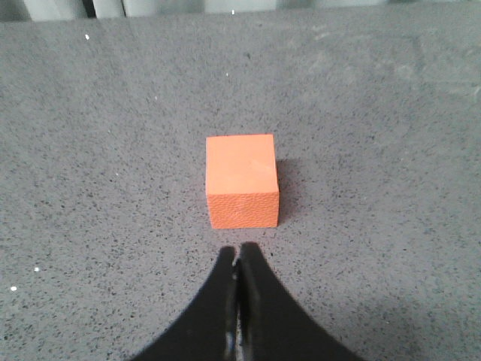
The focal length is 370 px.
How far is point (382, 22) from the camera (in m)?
0.529
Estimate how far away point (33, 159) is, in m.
0.398
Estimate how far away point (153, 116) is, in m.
0.433
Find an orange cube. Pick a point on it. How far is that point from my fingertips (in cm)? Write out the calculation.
Where the fingertips would meet: pixel (247, 273), depth ≈ 11.7 cm
Orange cube: pixel (240, 181), depth ≈ 29.8 cm
Forward = object depth − fingertip depth = 29.8 − 11.7 = 18.1 cm
Right of the fingertips ≈ -0.1 cm
Down from the fingertips ≈ -2.4 cm
Distance = √(forward² + right² + down²) = √(18.1² + (-0.1)² + (-2.4)²) = 18.3 cm
